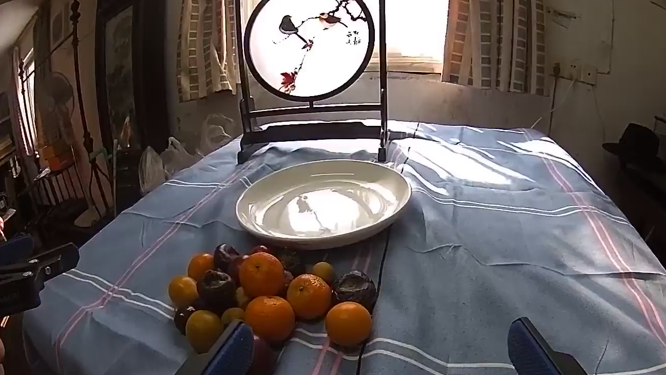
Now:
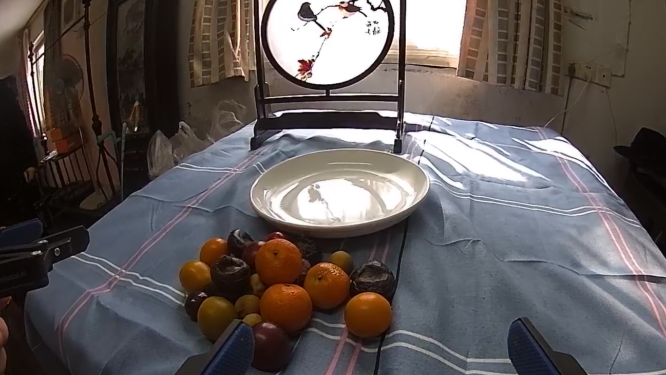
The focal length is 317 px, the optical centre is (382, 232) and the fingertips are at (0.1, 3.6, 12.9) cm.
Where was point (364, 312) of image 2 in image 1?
[343, 321]
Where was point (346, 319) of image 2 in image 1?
[327, 329]
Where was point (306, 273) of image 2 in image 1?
[289, 285]
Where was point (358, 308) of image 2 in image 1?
[338, 317]
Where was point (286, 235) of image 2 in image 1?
[269, 248]
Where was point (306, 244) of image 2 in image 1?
[290, 256]
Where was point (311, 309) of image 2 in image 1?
[294, 320]
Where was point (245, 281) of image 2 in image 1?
[231, 295]
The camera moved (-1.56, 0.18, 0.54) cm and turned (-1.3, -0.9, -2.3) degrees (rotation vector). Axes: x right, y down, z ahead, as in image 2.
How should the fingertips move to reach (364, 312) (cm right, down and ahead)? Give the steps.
In image 1: (343, 321)
Lens distortion: small
Without the rotation = (343, 321) rotated by (1.3, 0.9, 2.3) degrees = (345, 312)
Disparity in x = 345 − 364 = -19 px
Pixels from centre = 345 − 382 = -37 px
Depth = (focal length × move right − pixels from centre × move ahead) / disparity = (317 × (-1.56) − (-37) × 0.54) / (-19) = (-494.52 − (-19.98)) / (-19) = -474.54 / (-19) = 25.0 cm
Right of the camera = (x − centre x) × depth / focal length = (364 − 382) × 25.0 / 317 = -1.4 cm
Down from the camera = (y − centre y) × depth / focal length = (312 − 232) × 25.0 / 317 = 6.3 cm
Offset = (right, down, depth) − fingertips = (-1.4, 6.3, 25.0) − (0.1, 3.6, 12.9) = (-1.5, 2.7, 12.1) cm
Is that point where the fingertips would close? no
